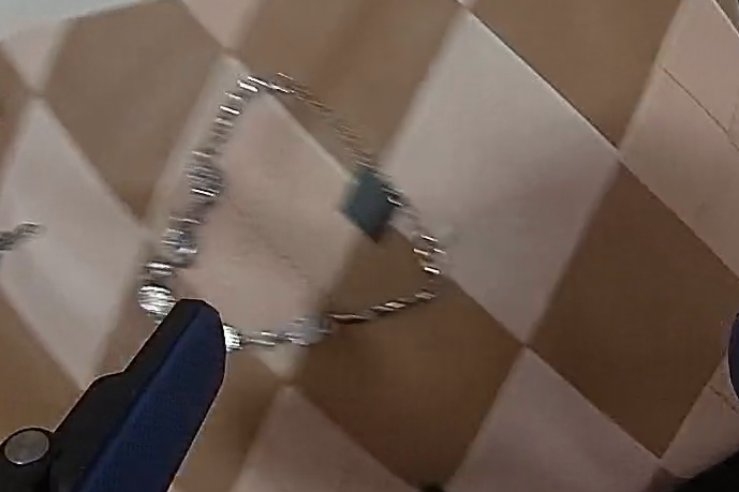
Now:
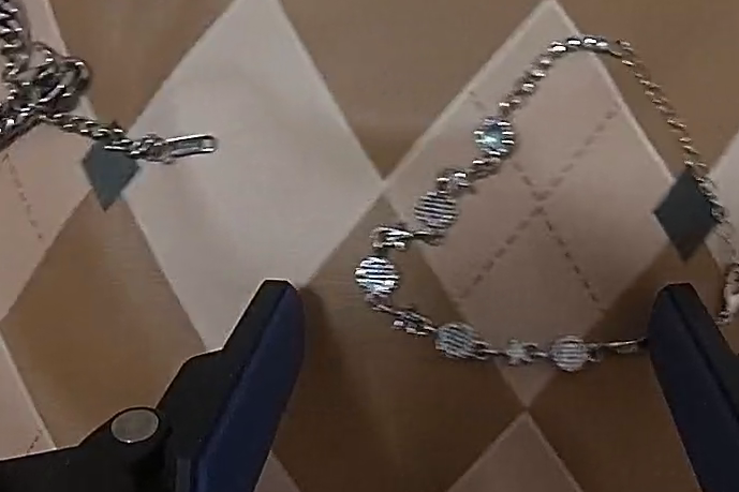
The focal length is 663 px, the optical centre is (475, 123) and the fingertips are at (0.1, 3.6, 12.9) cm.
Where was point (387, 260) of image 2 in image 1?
[161, 286]
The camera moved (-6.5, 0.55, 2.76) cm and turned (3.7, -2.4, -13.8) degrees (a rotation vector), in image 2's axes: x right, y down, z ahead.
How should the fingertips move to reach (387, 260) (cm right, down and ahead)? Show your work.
Match in image 1: (161, 286)
Lens distortion: too large to triangulate
Depth: about 12.4 cm
Right of the camera = (x - centre x) * depth / focal length = (387 - 475) * 12.4 / 663 = -1.6 cm
Down from the camera = (y - centre y) * depth / focal length = (260 - 123) * 12.4 / 663 = 2.6 cm
From the fingertips = (right, down, depth) - fingertips = (-1.6, 2.6, 12.4) - (0.1, 3.6, 12.9) = (-1.7, -1.0, -0.5) cm
Between the fingers? maybe
